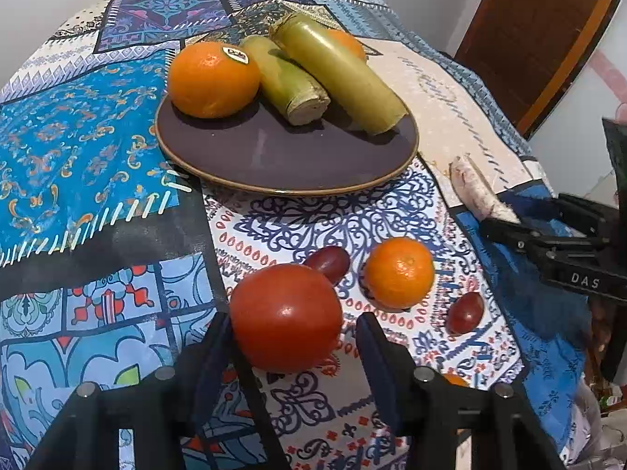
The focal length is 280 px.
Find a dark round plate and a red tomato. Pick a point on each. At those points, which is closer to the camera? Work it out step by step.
Dark round plate: at (253, 150), depth ≈ 17.8 cm
Red tomato: at (286, 308), depth ≈ 9.5 cm
Depths: 9.5 < 17.8
Closer: red tomato
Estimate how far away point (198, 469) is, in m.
0.094
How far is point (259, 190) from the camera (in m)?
0.139
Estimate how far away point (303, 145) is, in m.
0.184
